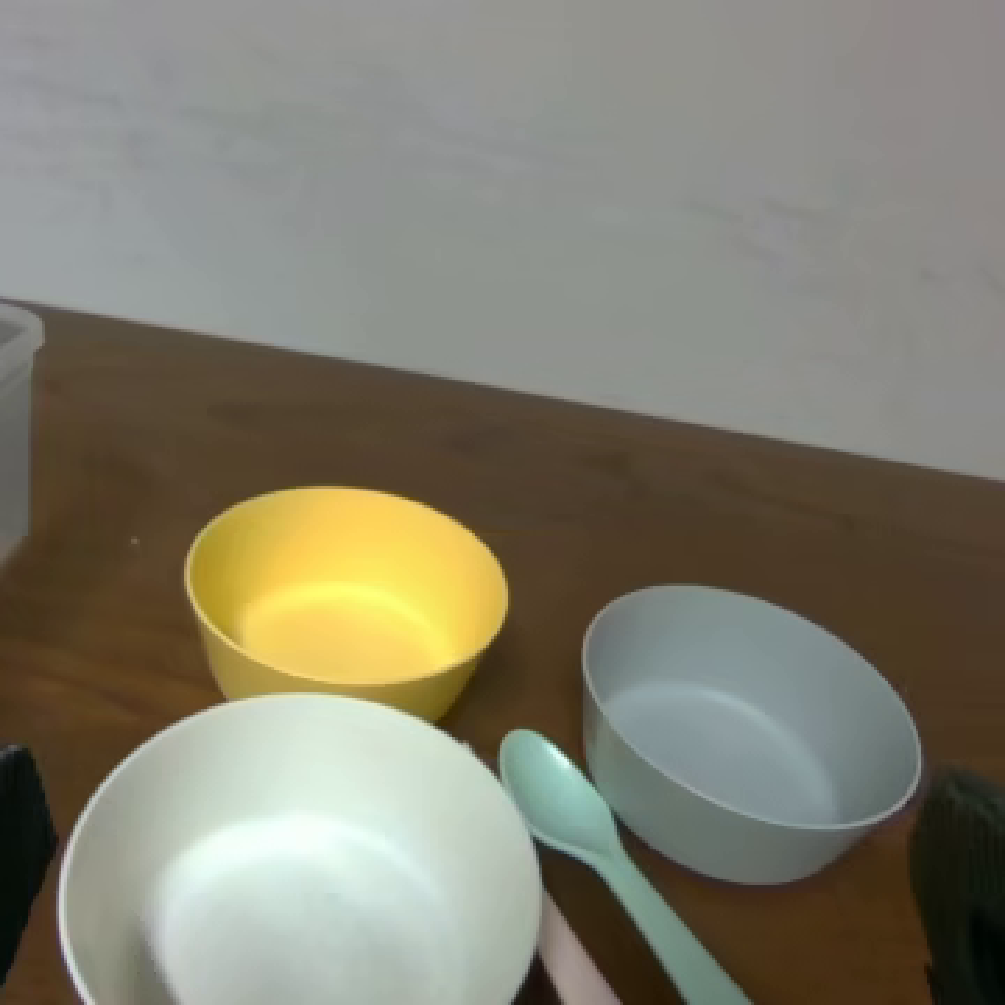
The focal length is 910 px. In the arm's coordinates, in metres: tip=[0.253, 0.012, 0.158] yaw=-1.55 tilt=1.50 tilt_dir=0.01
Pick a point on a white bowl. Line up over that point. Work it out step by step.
White bowl: at (302, 866)
Spot straight below the gripper: below the image
Offset right in the image ≈ -0.031 m
Offset up in the image ≈ 0.123 m
Image right, in the arm's axes = (cos(yaw), sin(yaw)) = (cos(-1.55), sin(-1.55)) = (0.021, -1.000)
Image up, in the arm's axes = (-sin(yaw), cos(yaw)) = (1.000, 0.021)
Move = offset right × image right + offset up × image up = -0.031 × (0.021, -1.000) + 0.123 × (1.000, 0.021) = (0.122, 0.034) m
Goal = tip + move = (0.253, 0.012) + (0.122, 0.034) = (0.375, 0.046) m
Distance to move = √(0.122² + 0.034²) = 0.127 m
Lined up before the move (within 0.02 m)? 0.127 ≥ 0.02, so no
